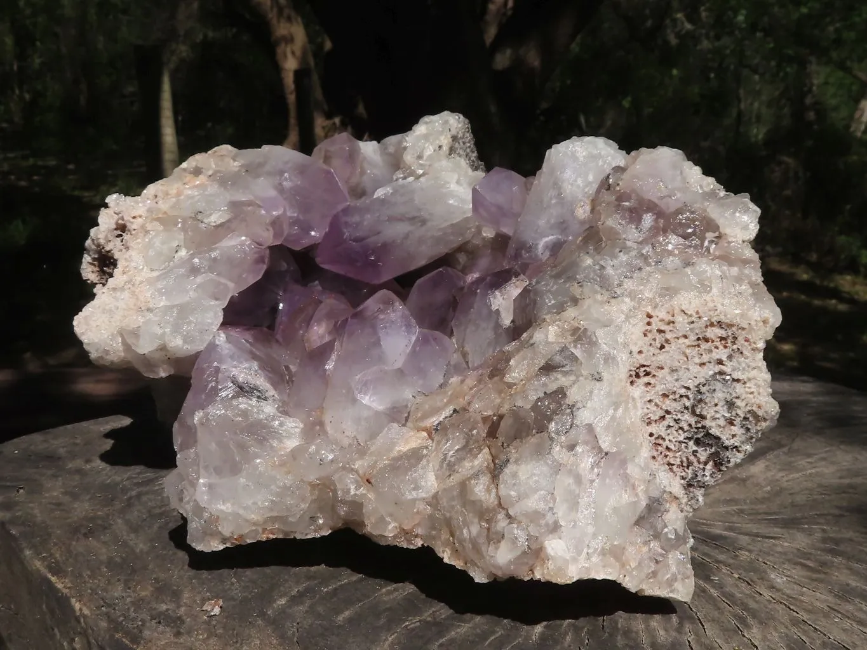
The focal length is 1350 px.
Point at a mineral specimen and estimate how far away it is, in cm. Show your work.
Pixel: (444, 346)
Opposite edges: (90, 305), (766, 388)
Size in pixels = √((766 - 90)² + (388 - 305)²) = 681 px
True size ≈ 19.5 cm
Distance from the camera = focal length · true size / size in pixels = 1350 · 19.5 / 681 = 38.7 cm
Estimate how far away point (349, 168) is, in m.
0.43
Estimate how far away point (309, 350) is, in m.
0.41
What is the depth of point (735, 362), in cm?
37.2
